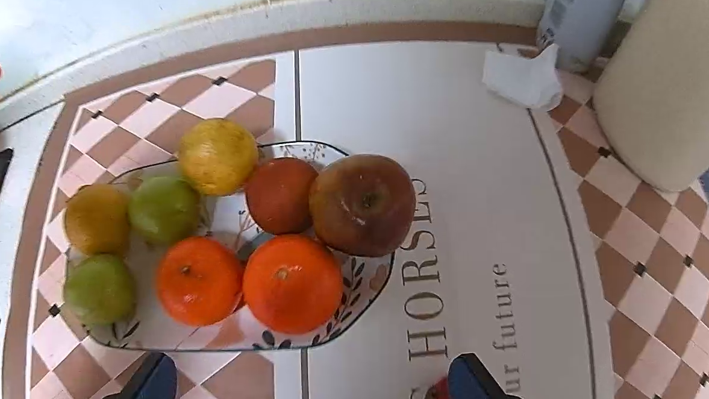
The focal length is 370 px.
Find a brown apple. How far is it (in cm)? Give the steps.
Pixel: (361, 201)
Edges: (309, 205), (414, 205)
Apparent size = 414 - 309 = 105 px
Actual size ≈ 6.1 cm
Distance from the camera = focal length * actual size / apparent size = 370 * 6.1 / 105 = 21.5 cm
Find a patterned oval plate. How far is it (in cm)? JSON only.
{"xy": [224, 219], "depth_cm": 29.7}
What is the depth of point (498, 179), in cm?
28.2
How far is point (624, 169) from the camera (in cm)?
26.5
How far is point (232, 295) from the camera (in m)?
0.24
